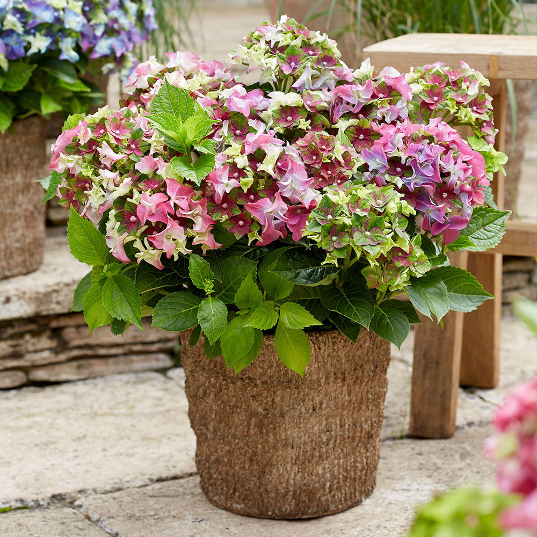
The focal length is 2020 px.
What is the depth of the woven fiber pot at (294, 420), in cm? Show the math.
Opposite edges: (189, 422), (383, 422)
True size ≈ 25.9 cm
Size in pixels = 383 - 189 = 194 px
Distance = focal length * true size / size in pixels = 2020 * 25.9 / 194 = 269.7 cm
